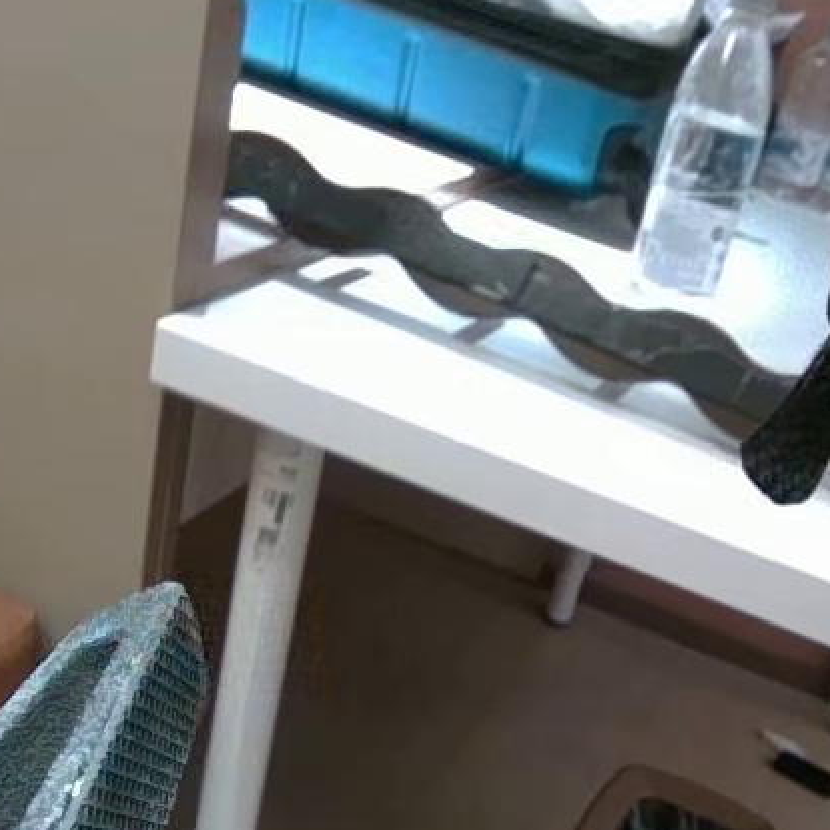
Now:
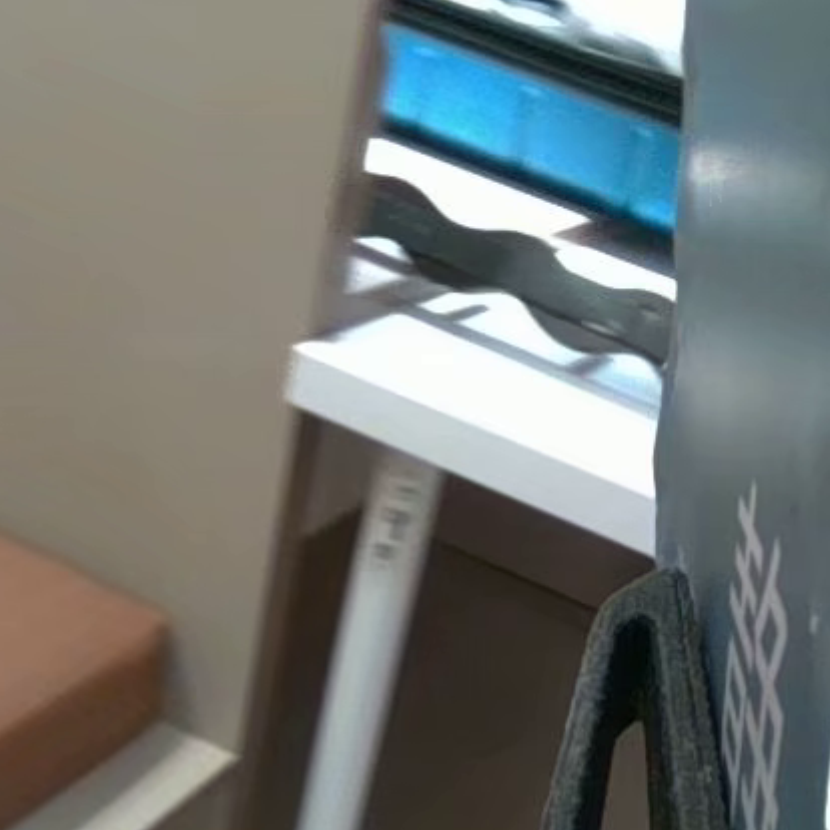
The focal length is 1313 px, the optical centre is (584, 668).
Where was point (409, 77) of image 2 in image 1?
[282, 24]
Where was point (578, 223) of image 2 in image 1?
[464, 175]
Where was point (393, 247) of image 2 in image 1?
[263, 209]
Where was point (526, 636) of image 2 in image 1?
[437, 602]
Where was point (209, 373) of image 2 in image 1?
[67, 352]
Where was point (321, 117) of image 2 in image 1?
[177, 70]
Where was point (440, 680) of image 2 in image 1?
[349, 652]
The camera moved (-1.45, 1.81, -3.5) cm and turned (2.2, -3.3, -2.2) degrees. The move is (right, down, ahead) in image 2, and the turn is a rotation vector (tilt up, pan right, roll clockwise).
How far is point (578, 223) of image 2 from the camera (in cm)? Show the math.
Match in image 1: (464, 175)
Lens distortion: small
Corrected for the turn = (464, 175) rotated by (-2.2, 3.3, 2.2) degrees = (559, 230)
Shift in x = 559 − 578 = -19 px
Pixels from centre = 559 − 584 = -25 px
Depth = (focal length × move right − pixels from centre × move ahead) ÷ shift = (1313 × (-1.45) − (-25) × (-3.5)) ÷ (-19) = (-1903.85 − 87.5) ÷ (-19) = -1991.35 ÷ (-19) = 104.8 cm
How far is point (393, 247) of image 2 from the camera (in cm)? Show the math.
Match in image 1: (263, 209)
Lens distortion: small
Corrected for the turn = (263, 209) rotated by (-2.2, 3.3, 2.2) degrees = (362, 260)
Shift in x = 362 − 393 = -31 px
Pixels from centre = 362 − 584 = -222 px
Depth = (focal length × move right − pixels from centre × move ahead) ÷ shift = (1313 × (-1.45) − (-222) × (-3.5)) ÷ (-31) = (-1903.85 − 777) ÷ (-31) = -2680.85 ÷ (-31) = 86.5 cm
